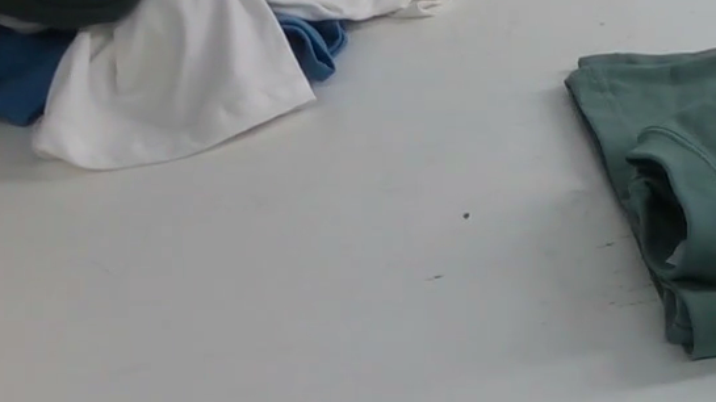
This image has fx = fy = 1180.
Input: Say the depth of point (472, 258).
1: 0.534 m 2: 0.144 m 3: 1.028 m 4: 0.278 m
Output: 1
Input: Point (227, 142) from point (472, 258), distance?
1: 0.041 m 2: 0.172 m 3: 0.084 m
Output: 2
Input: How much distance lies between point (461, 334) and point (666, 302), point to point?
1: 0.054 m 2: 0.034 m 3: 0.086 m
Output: 3
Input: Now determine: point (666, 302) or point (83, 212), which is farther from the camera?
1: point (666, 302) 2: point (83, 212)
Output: 2
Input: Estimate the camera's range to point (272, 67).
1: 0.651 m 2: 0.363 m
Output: 1
